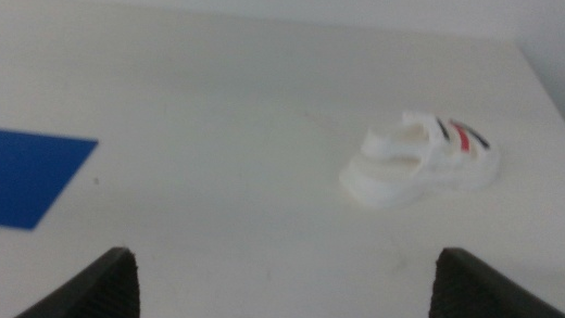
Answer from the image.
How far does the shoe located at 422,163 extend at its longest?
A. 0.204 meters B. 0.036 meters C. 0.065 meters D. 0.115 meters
D
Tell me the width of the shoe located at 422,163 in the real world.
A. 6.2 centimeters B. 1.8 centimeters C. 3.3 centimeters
A
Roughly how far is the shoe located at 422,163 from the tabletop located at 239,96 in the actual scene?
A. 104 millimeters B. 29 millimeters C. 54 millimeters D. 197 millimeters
D
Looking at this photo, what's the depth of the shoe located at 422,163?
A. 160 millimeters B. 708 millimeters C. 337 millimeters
C
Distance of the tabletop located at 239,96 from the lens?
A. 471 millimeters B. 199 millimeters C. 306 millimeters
A
